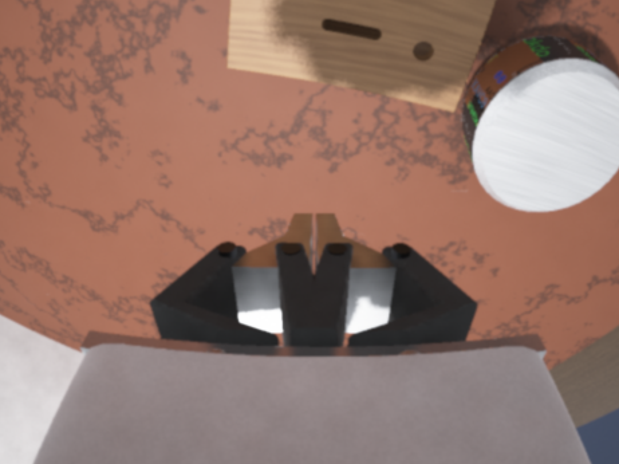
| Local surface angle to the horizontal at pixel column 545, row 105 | 0° |
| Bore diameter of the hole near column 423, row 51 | 1cm |
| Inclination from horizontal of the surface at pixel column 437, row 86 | 0° |
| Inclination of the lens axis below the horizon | 42° |
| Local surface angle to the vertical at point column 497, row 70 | 0° |
